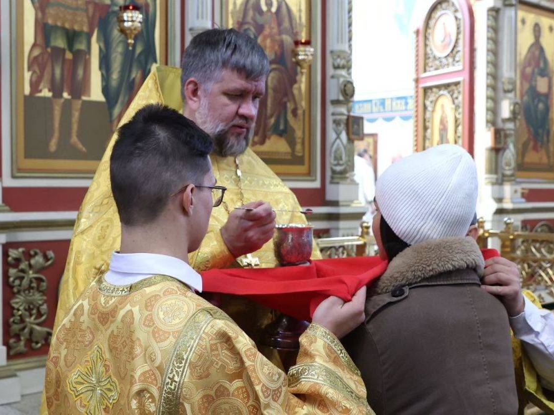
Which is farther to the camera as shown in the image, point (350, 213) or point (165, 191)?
point (350, 213)

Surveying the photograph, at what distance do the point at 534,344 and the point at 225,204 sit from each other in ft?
4.13

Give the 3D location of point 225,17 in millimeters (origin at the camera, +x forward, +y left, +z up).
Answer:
(6319, 484, 1794)

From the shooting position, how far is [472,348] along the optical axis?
1.54m

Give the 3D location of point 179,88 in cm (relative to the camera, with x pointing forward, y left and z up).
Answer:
(271, 39, 48)

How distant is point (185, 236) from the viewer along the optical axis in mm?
1524

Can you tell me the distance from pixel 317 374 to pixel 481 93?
8.58 m

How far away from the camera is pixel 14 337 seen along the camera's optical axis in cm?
502

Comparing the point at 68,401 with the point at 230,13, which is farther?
the point at 230,13

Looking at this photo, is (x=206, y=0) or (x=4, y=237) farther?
(x=206, y=0)

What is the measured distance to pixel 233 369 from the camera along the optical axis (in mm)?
1358

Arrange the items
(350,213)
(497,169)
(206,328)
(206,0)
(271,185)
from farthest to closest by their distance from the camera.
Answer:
(497,169)
(350,213)
(206,0)
(271,185)
(206,328)

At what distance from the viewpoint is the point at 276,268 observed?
2.00m

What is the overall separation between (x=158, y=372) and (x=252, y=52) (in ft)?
4.59

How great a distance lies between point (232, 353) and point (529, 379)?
43.6 inches

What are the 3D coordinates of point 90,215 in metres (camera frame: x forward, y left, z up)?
(2.44, 0.67, -0.03)

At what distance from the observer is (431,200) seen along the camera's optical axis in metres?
1.55

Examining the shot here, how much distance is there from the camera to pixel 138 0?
18.4ft

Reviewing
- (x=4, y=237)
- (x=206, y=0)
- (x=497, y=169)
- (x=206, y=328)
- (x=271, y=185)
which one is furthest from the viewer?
(x=497, y=169)

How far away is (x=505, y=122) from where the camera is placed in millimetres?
9278

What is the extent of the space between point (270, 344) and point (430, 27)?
915 centimetres

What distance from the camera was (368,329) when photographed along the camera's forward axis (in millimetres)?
1553

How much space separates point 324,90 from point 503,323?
572 centimetres
